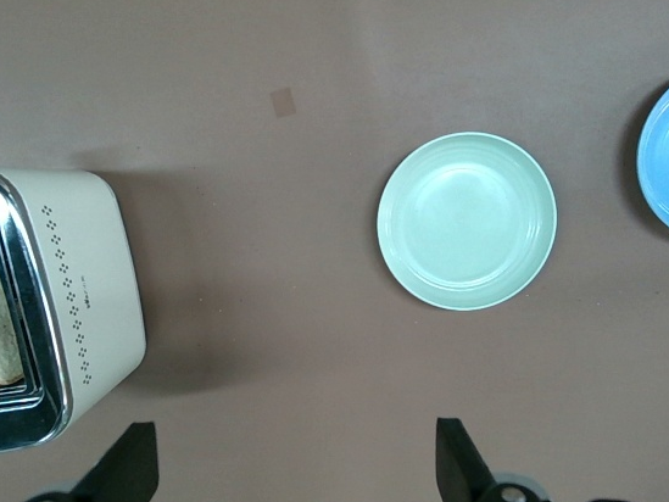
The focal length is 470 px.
Q: What depth does the camera see the spot at x=305, y=352 at (mm)? Answer in a sentence.
A: The spot at x=305, y=352 sits 578 mm from the camera.
Q: How far off is the spot at x=323, y=50 from whoever took this picture (mm)? Answer in a sentence.
A: The depth of the spot at x=323, y=50 is 527 mm.
Q: Depth reading at the spot at x=336, y=206 (mm)? Answer in a sentence.
A: Relative to the camera, the spot at x=336, y=206 sits at a depth of 552 mm.
Q: What's the distance from my viewpoint to the spot at x=217, y=441 (mm)? Answer in a sentence.
A: The spot at x=217, y=441 has a depth from the camera of 598 mm.
Q: What's the range from the camera to the spot at x=191, y=128 (mm)? Answer in a sentence.
A: The image puts the spot at x=191, y=128 at a depth of 542 mm.
